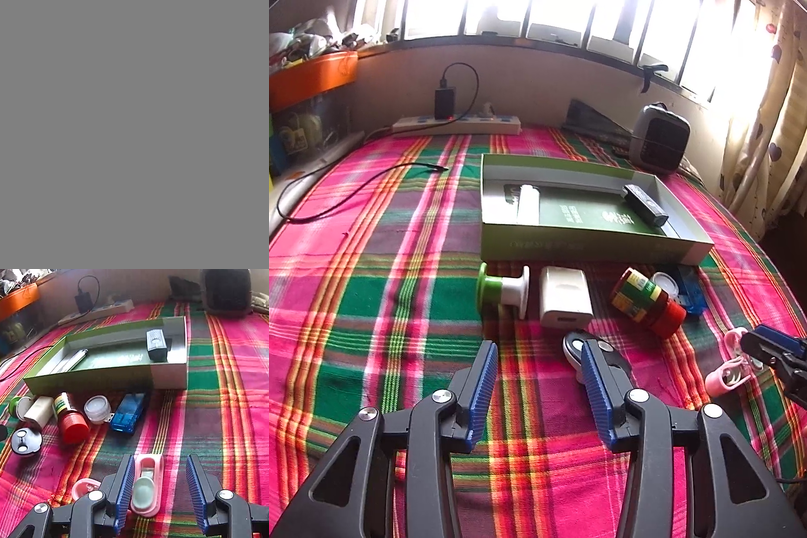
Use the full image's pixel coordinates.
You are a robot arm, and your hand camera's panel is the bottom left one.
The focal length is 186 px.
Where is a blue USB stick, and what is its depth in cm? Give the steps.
Position in the image: (127, 412)
Opposite edges: (117, 407), (140, 416)
Apparent size = sqrt((140 - 117)**2 + (416 - 407)**2) = 25 px
True size ~ 2.5 cm
Distance = focal length * true size / apparent size = 186 * 2.5 / 25 = 18.6 cm
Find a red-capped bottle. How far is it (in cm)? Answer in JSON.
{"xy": [70, 418], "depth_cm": 16.5}
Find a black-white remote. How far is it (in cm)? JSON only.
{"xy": [24, 441], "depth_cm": 16.7}
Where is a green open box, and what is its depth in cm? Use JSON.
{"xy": [111, 379], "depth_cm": 21.1}
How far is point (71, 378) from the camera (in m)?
0.215
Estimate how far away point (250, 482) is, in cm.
12.5
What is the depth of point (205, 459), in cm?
14.7
